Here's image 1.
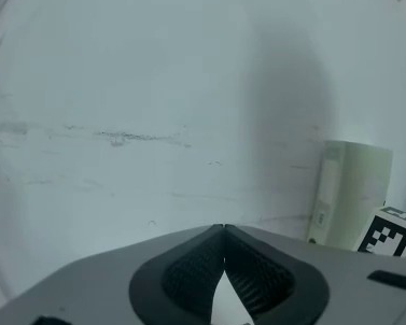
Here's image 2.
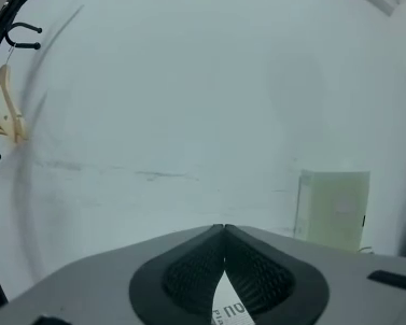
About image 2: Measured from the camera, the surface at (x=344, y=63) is 41 cm away.
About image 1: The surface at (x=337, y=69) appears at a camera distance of 28 cm.
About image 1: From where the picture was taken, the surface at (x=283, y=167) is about 30 cm away.
